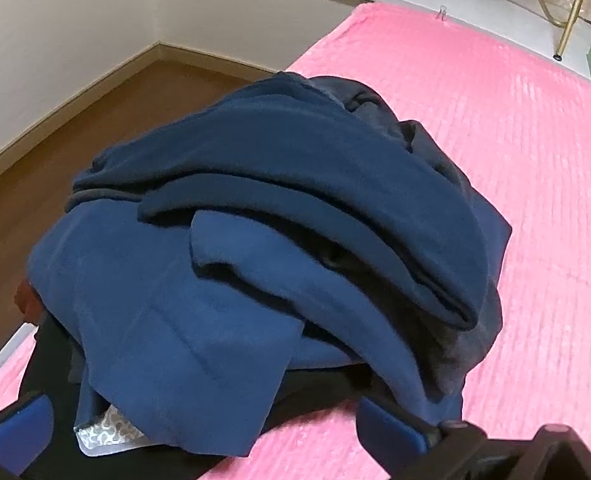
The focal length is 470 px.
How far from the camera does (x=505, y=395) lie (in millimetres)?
484

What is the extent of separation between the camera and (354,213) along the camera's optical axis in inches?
13.30

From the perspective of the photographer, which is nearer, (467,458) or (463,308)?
(467,458)

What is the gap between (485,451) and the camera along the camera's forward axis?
0.091m

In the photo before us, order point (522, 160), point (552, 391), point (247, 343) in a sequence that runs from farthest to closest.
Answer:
1. point (522, 160)
2. point (552, 391)
3. point (247, 343)

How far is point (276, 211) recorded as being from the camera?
0.331m

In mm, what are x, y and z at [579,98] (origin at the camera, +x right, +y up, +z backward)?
(749, 387, -1037)

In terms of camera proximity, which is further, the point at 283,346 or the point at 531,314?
the point at 531,314

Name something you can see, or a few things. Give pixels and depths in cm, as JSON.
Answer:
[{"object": "pink bed", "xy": [526, 196], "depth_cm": 72.0}]

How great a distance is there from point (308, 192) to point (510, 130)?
679 millimetres

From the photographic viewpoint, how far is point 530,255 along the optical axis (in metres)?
0.634

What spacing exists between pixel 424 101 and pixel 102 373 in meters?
0.759

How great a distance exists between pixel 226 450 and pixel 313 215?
178mm

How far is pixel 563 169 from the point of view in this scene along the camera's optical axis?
0.795 metres

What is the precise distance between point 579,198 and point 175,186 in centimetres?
72.4

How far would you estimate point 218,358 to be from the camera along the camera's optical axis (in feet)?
1.028

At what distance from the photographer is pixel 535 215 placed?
0.694m

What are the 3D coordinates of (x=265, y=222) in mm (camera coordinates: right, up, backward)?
(-21, 12, -339)
